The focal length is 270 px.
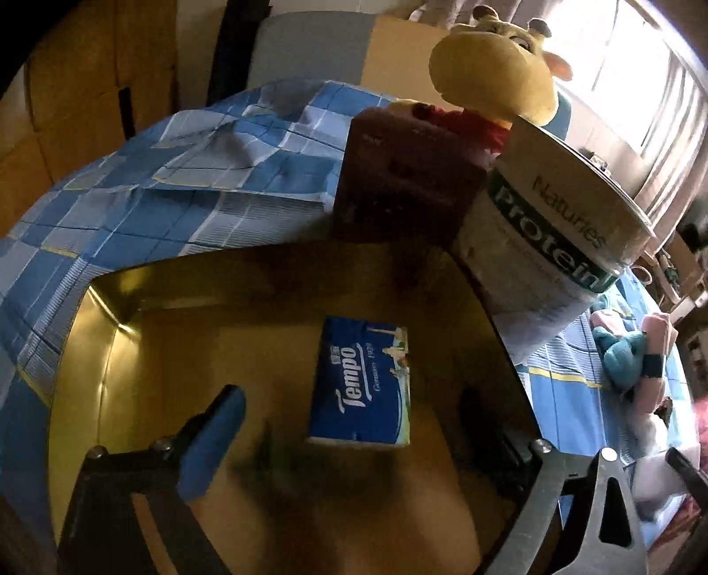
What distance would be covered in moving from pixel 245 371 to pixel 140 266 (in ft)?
0.350

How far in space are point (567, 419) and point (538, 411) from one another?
0.147 ft

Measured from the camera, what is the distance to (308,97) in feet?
1.468

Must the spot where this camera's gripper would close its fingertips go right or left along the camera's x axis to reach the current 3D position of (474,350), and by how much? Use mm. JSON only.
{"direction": "right", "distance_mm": 81}

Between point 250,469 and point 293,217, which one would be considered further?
point 293,217

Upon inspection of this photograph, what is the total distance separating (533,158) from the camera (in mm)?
106

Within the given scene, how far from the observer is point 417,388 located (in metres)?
0.177

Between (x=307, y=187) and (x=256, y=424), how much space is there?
0.849 ft

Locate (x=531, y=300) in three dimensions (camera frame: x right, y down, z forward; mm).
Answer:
(113, -5, 143)

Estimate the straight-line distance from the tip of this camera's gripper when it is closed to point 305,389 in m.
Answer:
0.049

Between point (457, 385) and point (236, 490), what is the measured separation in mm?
159

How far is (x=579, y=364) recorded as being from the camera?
0.721ft

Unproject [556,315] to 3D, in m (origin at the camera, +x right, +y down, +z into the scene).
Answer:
(0.134, 0.005, 0.141)

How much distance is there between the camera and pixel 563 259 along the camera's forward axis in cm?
11.5

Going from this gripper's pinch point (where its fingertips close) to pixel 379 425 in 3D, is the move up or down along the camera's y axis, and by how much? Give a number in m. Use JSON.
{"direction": "down", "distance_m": 0.025}

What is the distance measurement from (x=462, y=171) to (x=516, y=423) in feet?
0.559

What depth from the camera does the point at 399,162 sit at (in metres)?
0.176

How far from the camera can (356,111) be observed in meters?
0.446

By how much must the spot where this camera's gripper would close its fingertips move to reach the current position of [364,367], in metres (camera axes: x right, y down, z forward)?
(0.007, -0.002, 0.015)

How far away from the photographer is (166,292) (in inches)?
6.64

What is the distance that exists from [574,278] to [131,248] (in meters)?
0.383

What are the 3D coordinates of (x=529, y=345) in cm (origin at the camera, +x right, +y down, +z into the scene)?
(13.6, 2.8, 17.4)

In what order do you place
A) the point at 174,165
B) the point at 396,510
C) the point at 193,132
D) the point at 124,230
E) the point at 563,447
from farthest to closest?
the point at 193,132, the point at 174,165, the point at 124,230, the point at 563,447, the point at 396,510

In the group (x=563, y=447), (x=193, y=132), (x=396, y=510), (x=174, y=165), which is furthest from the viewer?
(x=193, y=132)

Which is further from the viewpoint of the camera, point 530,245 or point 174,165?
point 174,165

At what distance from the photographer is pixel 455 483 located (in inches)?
5.45

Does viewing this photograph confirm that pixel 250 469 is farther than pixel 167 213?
No
